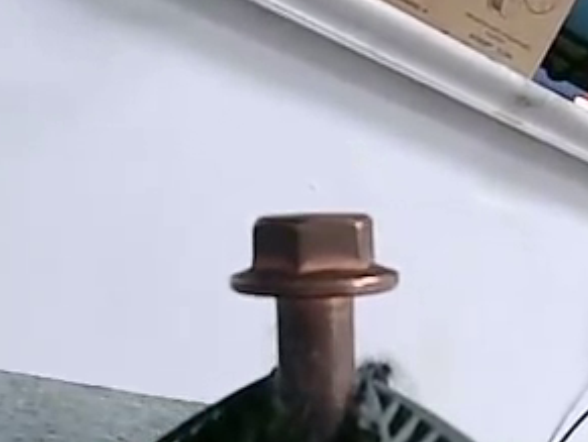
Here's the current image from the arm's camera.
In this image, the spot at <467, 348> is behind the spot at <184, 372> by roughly 10.8 centimeters.
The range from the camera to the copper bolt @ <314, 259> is 11.9 centimeters.
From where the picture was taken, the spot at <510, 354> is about 71.8 centimeters away.
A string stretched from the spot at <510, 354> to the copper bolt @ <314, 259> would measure 63.0 centimeters.
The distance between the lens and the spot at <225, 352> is 59.8 centimeters.
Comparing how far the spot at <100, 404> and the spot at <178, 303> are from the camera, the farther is the spot at <178, 303>.
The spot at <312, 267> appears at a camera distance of 11.9 centimeters.
